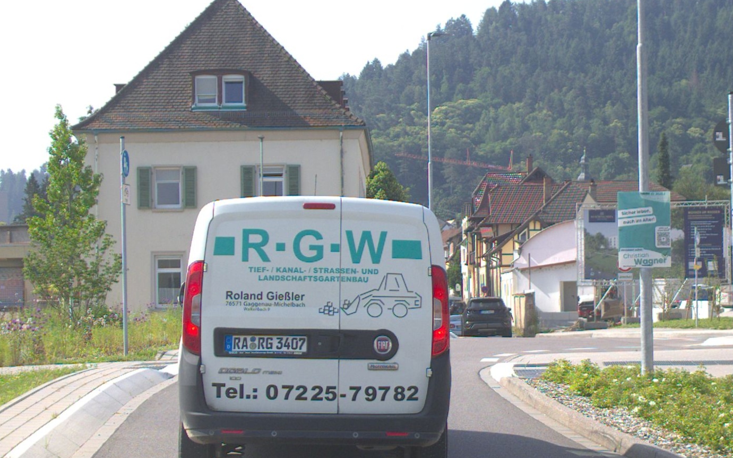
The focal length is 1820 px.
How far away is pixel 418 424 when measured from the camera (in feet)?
35.8

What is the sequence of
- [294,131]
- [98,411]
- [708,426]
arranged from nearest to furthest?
[708,426] → [98,411] → [294,131]

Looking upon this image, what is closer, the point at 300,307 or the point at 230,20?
the point at 300,307

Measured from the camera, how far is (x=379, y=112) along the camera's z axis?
243 feet

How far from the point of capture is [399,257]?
437 inches

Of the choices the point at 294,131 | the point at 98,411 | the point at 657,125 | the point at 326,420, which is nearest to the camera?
the point at 326,420

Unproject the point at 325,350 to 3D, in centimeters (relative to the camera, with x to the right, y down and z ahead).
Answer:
(-25, 72, 1084)

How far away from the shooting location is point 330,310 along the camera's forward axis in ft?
36.2

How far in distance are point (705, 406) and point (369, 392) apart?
211 inches

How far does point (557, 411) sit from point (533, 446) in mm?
3170

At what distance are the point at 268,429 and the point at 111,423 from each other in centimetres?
463

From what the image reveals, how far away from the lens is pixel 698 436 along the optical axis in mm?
14126

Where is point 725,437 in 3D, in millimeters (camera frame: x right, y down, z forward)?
(2702, 1552, 13627)

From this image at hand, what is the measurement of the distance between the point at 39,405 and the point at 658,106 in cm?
824

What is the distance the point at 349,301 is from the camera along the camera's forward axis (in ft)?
36.2

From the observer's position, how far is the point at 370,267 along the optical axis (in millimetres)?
11057

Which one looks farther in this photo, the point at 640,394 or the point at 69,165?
the point at 69,165

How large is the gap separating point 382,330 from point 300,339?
50cm

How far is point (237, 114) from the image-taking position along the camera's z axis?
74154mm

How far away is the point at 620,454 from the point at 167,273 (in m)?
61.2

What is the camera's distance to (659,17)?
20.3 metres

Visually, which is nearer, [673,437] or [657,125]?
[673,437]

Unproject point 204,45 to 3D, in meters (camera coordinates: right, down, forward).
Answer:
(-6.80, -7.66, 76.53)
